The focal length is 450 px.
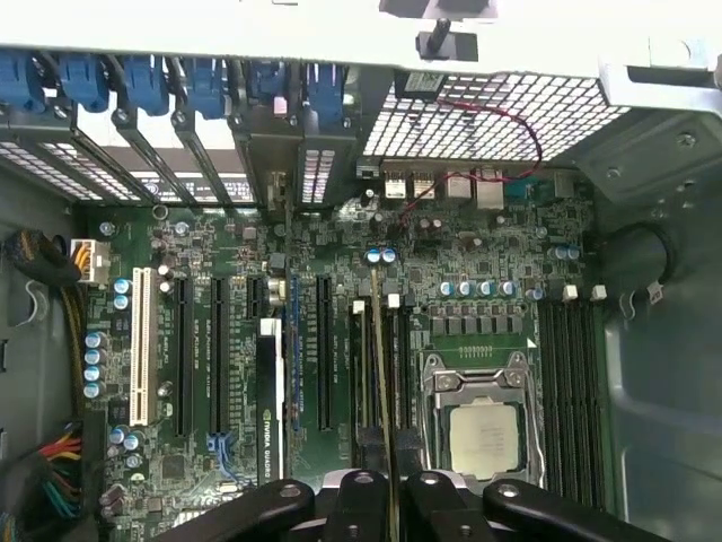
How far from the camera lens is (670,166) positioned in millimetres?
206

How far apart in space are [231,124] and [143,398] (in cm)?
15.8

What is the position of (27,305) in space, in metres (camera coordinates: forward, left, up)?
(0.208, 0.156, -0.013)

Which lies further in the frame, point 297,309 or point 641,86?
point 297,309

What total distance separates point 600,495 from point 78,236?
0.354 meters

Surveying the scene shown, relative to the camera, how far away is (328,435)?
0.870ft

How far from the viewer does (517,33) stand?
0.139 metres

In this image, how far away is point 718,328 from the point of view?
0.219 meters

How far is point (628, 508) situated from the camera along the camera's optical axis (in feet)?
0.916

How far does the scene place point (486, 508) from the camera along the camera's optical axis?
10.4 cm

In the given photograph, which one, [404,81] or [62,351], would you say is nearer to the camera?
[404,81]

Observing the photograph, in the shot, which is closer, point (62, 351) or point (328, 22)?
point (328, 22)

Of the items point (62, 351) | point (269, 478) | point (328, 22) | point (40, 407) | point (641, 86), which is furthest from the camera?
point (62, 351)

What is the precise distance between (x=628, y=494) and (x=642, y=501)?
1.1cm

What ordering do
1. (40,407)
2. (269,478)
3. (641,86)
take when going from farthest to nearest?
1. (40,407)
2. (269,478)
3. (641,86)

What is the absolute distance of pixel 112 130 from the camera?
166 millimetres

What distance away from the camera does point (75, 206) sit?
0.251m

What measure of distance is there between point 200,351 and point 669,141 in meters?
0.260

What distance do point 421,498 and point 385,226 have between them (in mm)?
197

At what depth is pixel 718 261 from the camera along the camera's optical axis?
217 mm

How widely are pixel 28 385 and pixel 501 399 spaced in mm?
254

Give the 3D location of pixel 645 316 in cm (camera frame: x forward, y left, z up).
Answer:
(26.7, -17.3, -2.4)

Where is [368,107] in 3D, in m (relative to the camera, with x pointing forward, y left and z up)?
(0.189, -0.004, 0.072)
